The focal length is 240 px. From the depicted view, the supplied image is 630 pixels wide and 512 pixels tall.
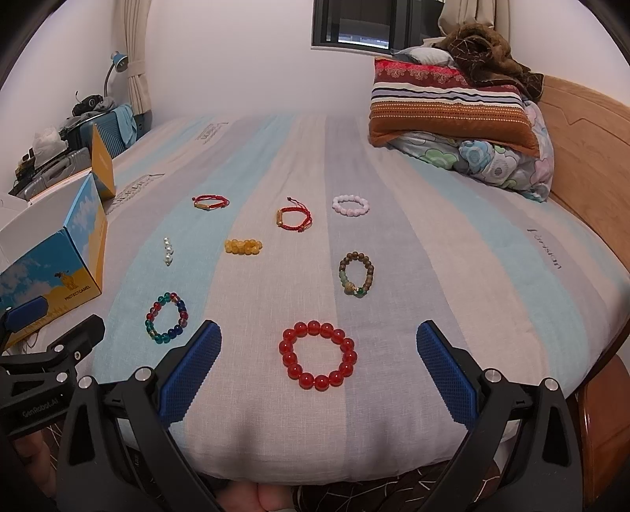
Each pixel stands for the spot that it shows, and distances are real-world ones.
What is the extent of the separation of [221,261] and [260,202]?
6.78 inches

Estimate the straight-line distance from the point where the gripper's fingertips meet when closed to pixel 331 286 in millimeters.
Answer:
157

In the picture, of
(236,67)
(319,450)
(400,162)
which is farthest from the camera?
(236,67)

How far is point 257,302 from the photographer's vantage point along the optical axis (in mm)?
262

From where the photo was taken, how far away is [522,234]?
1.379 feet

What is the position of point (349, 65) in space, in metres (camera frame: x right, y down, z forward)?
(0.146, -0.981, 0.957)

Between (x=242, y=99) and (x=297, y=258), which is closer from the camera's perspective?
(x=297, y=258)

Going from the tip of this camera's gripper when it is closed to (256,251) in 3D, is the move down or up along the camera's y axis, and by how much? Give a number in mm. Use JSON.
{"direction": "up", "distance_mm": 44}

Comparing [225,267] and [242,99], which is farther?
[242,99]

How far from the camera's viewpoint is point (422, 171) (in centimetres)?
69.4

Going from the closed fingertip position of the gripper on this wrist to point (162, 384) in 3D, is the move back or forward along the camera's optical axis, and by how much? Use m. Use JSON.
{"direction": "back", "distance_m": 0.071}

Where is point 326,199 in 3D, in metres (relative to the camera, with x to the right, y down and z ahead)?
(0.010, -0.109, 0.456)

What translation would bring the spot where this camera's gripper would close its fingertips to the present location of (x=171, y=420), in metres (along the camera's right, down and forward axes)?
(-0.049, 0.015, -0.077)

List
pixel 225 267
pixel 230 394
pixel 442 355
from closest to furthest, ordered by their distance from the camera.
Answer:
pixel 442 355, pixel 230 394, pixel 225 267

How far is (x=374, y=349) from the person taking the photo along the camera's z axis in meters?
0.226

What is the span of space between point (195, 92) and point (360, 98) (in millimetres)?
904

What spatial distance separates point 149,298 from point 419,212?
1.564 ft

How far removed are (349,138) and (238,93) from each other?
68.4 cm

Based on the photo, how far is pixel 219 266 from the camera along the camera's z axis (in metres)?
0.299

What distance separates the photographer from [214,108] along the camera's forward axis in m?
1.057

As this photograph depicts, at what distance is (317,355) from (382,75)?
104.2 cm

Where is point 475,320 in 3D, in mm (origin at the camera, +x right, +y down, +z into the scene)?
(193, 80, 251)

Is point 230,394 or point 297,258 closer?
point 230,394

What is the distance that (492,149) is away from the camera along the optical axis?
60.7 centimetres

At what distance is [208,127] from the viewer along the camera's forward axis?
96.2 centimetres

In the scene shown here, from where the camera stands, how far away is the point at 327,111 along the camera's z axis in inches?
43.81

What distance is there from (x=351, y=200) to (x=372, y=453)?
413mm
